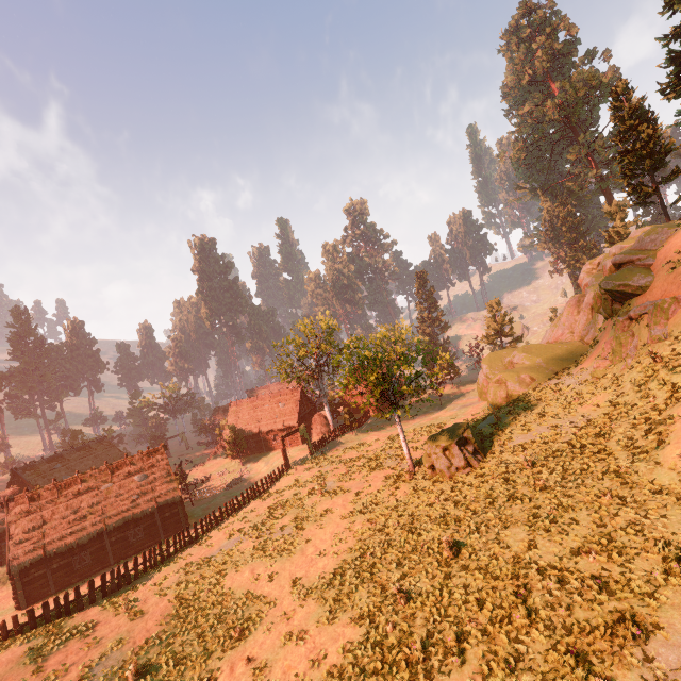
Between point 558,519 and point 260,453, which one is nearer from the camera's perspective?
point 558,519

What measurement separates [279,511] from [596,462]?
68.3 feet

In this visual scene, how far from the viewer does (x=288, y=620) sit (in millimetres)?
15305

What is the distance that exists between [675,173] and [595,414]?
100.0ft

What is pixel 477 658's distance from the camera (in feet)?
32.1

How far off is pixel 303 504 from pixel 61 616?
14.6 metres

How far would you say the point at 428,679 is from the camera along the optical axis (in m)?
9.88

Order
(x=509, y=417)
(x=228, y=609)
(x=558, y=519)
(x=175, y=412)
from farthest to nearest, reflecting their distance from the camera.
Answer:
(x=175, y=412), (x=509, y=417), (x=228, y=609), (x=558, y=519)

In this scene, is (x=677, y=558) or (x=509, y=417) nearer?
(x=677, y=558)

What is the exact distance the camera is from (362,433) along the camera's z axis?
4366cm

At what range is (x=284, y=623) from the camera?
50.1ft

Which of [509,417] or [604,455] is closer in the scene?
[604,455]

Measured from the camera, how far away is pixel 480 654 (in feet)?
31.9

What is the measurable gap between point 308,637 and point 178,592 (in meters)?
10.00

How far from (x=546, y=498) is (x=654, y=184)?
36835 millimetres

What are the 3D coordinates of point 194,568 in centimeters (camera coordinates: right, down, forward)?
(-917, 1431, 2134)

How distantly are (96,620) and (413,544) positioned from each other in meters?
17.0

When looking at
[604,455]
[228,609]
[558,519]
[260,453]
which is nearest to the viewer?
[558,519]

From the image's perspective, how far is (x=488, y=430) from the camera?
79.4 feet

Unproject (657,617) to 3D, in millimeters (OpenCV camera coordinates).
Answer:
(7910, 6926, 8508)

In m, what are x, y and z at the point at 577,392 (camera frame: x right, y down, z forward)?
(15.43, 3.36, 22.19)

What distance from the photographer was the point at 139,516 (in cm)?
3097

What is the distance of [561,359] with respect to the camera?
30328 mm
